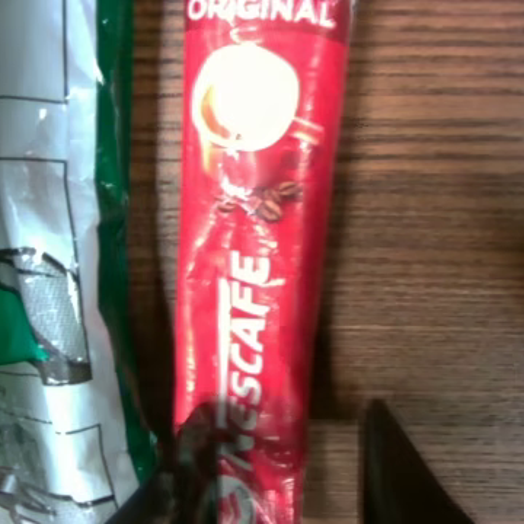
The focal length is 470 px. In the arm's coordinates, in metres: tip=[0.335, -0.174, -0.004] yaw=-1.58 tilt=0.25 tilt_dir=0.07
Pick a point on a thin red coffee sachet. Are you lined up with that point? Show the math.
Thin red coffee sachet: at (265, 53)
Where the gripper would land: (298, 430)
Error right in the picture ~ -0.006 m
Error up in the picture ~ 0.070 m
Picture right, in the arm's axes = (cos(yaw), sin(yaw)) = (cos(-1.58), sin(-1.58)) = (-0.009, -1.000)
Picture up, in the arm's axes = (-sin(yaw), cos(yaw)) = (1.000, -0.009)
Move = error right * picture right + error up * picture up = -0.006 * (-0.009, -1.000) + 0.070 * (1.000, -0.009) = (0.070, 0.005) m
New position = tip + move = (0.335, -0.174) + (0.070, 0.005) = (0.405, -0.169) m
Distance to move = sqrt(0.070**2 + 0.005**2) = 0.070 m
Lined up (within 0.02 m)? 0.070 >= 0.02, so no
